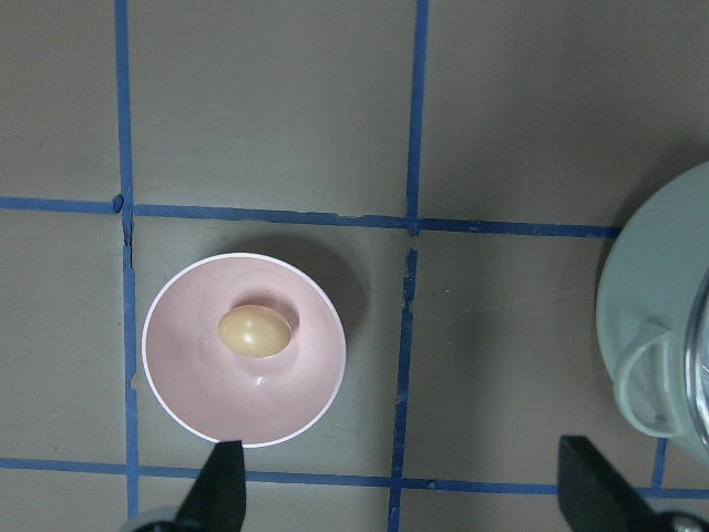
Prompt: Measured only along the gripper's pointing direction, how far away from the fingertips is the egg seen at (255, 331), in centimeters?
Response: 24.3cm

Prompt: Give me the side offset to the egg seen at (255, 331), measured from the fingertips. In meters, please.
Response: left 0.095m

